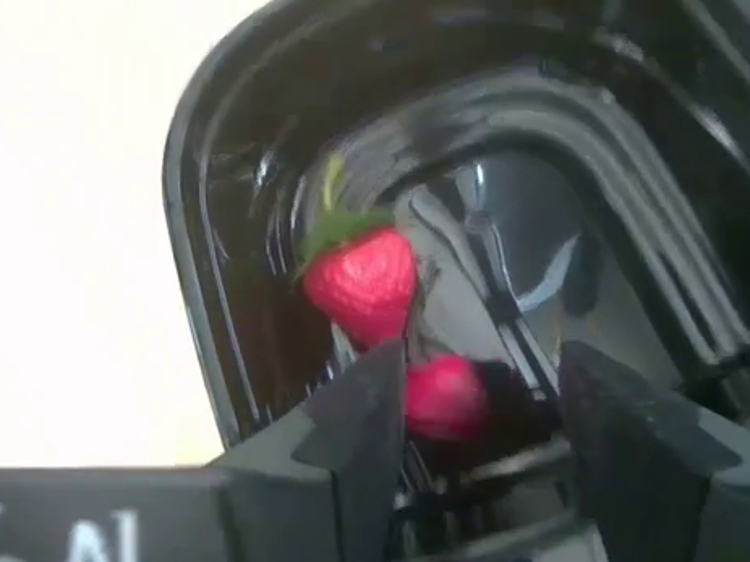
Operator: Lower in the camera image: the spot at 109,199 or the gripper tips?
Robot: In the camera image, the gripper tips appear lower than the spot at 109,199.
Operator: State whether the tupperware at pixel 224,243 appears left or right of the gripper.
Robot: Relative to the end effector, the tupperware at pixel 224,243 falls on the left.
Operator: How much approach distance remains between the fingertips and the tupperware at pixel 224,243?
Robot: For the fingertips to be even with the tupperware at pixel 224,243, the arm must advance 0.019m.
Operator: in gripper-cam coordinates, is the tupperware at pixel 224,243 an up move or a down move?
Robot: In my own camera frame, to point at the tupperware at pixel 224,243 I have to go up.
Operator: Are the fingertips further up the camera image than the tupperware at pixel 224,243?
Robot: No.
